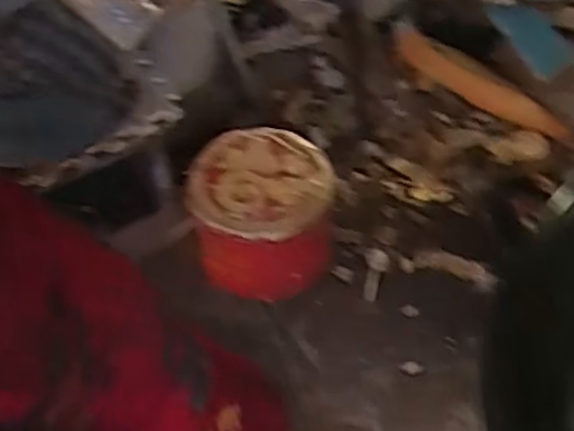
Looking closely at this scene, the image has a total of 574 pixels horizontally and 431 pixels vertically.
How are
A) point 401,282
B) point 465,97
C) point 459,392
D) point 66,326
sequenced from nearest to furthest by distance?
point 66,326 → point 459,392 → point 401,282 → point 465,97

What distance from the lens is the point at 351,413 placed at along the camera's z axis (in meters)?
1.551

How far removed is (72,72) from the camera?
1.501 meters

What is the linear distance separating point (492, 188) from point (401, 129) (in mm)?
308

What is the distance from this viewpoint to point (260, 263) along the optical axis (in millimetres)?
1634

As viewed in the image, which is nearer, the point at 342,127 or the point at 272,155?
the point at 272,155

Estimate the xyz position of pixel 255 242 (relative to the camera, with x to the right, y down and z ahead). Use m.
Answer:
(-0.066, 0.056, 1.571)

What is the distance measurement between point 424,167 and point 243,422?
1.459 meters

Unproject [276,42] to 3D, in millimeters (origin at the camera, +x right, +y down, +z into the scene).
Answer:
(-29, -477, 2108)

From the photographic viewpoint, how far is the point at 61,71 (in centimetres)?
149.8

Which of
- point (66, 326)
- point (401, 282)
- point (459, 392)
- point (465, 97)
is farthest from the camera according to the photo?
point (465, 97)

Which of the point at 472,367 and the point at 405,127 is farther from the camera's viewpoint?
the point at 405,127

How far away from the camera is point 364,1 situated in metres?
2.171

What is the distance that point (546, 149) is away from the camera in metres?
1.826

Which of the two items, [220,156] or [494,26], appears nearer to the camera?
[220,156]

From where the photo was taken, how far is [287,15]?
207.6cm

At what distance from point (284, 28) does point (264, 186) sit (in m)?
0.680

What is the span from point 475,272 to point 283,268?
44.1 cm

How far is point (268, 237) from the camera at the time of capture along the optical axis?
5.080 ft

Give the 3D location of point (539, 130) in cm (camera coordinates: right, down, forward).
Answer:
(60.8, -20.4, 186.1)

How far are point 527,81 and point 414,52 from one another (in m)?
0.306

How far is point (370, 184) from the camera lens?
1.920 m

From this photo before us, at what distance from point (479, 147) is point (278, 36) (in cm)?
62.5
